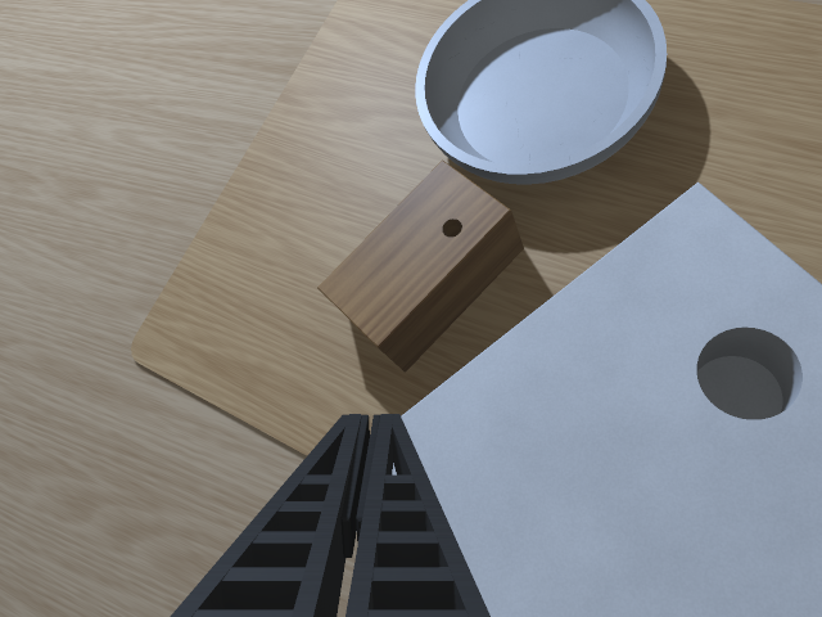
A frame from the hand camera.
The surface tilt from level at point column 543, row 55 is 0°.
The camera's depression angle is 62°.
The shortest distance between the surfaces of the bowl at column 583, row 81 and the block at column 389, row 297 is 0.6 cm.
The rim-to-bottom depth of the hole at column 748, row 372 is 2.8 cm.
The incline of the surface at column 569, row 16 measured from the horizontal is 44°.
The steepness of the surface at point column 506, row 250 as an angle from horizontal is 90°.
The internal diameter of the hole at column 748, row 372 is 2.7 cm.
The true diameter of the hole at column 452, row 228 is 0.8 cm.
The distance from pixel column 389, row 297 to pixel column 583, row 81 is 13.0 cm.
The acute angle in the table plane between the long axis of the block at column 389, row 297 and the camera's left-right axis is 43°.
